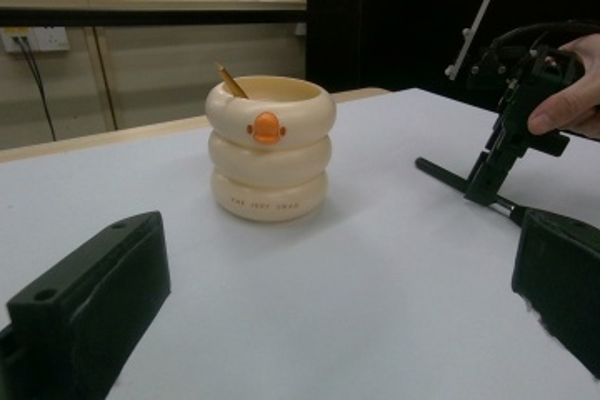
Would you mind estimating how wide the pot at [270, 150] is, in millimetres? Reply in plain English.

Width-wise, the pot at [270, 150] comes in at 96 mm.

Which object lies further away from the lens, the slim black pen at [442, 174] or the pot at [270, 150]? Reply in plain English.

Comparing the pot at [270, 150] and the slim black pen at [442, 174], the more distant object is the slim black pen.

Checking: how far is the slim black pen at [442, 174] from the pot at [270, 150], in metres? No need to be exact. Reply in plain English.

Going straight from the slim black pen at [442, 174] to the pot at [270, 150] covers 0.20 m.

